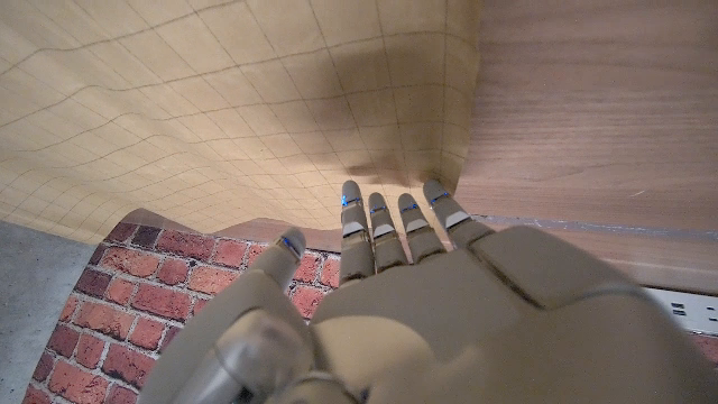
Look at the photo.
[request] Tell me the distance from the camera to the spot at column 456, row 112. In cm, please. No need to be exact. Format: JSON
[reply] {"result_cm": 12}
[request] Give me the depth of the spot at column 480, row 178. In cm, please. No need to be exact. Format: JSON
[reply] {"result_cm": 18}
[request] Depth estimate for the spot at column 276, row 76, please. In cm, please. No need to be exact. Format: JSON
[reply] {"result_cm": 12}
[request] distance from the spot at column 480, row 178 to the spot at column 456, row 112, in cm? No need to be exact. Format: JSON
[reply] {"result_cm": 8}
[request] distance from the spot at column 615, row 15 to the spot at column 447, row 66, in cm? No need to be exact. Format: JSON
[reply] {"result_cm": 5}
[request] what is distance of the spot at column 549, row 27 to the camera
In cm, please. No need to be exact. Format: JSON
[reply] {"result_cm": 9}
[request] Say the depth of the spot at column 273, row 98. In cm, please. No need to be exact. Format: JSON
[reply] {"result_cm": 13}
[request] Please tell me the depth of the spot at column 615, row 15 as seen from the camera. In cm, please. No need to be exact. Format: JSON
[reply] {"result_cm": 8}
